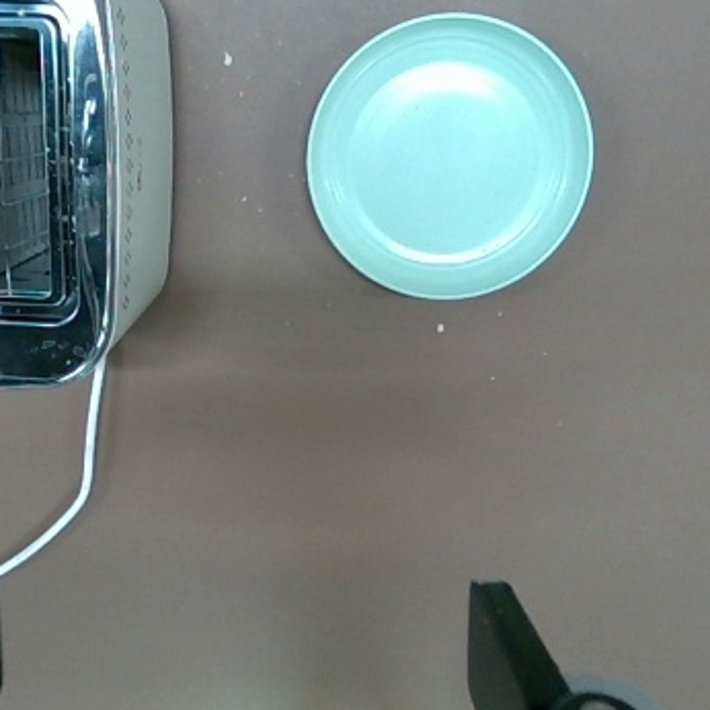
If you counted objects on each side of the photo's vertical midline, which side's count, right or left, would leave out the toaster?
right
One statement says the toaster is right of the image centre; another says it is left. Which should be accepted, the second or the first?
the second
